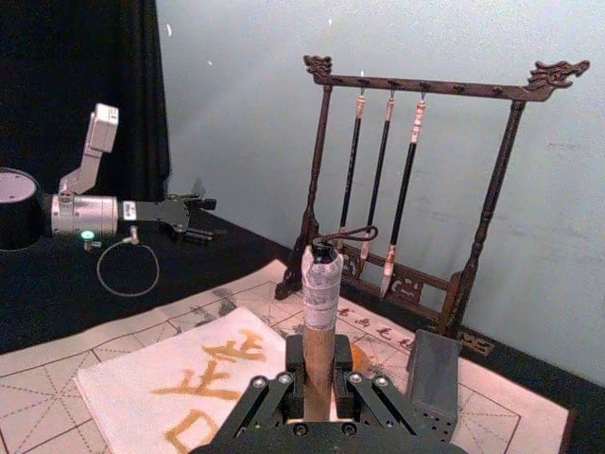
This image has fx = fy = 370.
**Question:** How far is the shaft seen at (319, 304) from me, looking through this camera? [millimetres] Number only.
**Answer:** 129

**Question:** How far is the spot at (527, 325) from me, looking through this camera? [millimetres] Number only.
**Answer:** 529

**Question:** How far is the spot at (225, 76) from me, looking through this camera? [millimetres] Number only.
**Answer:** 861

